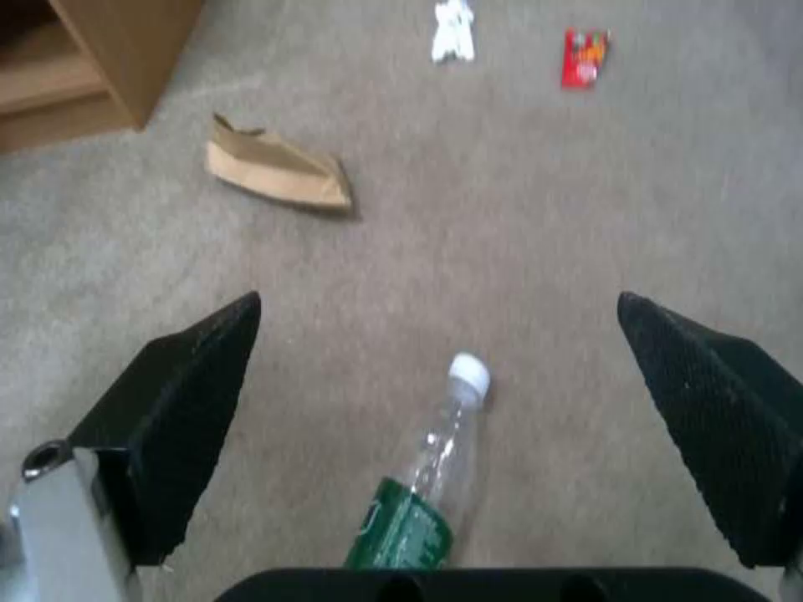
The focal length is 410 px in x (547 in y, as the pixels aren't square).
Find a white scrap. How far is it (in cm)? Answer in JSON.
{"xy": [452, 28], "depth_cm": 57.3}
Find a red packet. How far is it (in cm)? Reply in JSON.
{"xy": [583, 58], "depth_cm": 48.0}
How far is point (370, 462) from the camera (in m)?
0.315
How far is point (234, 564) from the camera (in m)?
0.301
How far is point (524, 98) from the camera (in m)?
0.473
